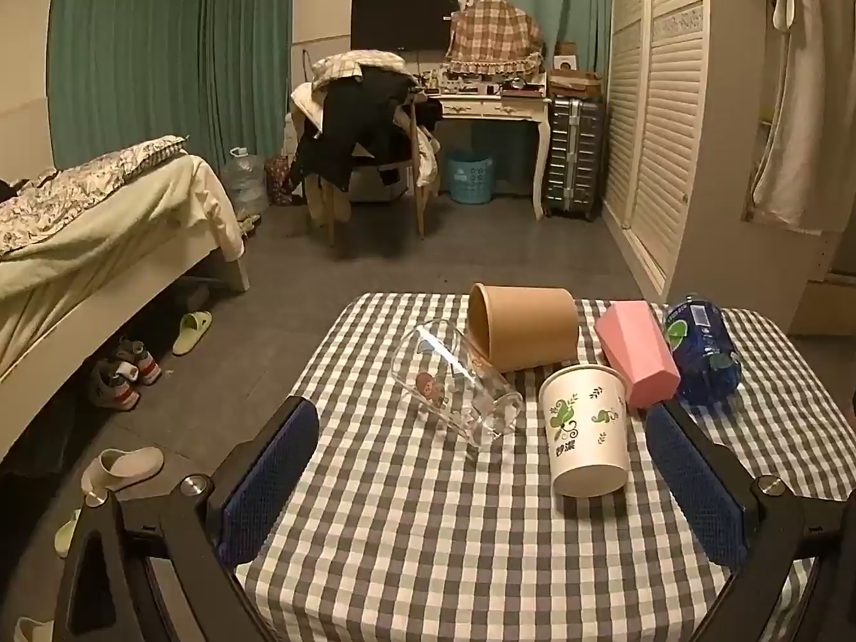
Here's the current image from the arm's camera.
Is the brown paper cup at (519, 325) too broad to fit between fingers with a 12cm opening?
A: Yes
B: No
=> B
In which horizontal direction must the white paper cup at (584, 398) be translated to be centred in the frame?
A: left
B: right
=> A
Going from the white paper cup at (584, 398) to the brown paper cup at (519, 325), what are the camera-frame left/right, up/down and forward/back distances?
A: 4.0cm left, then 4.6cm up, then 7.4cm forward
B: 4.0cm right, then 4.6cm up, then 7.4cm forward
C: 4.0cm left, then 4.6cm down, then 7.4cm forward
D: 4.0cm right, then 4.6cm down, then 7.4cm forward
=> A
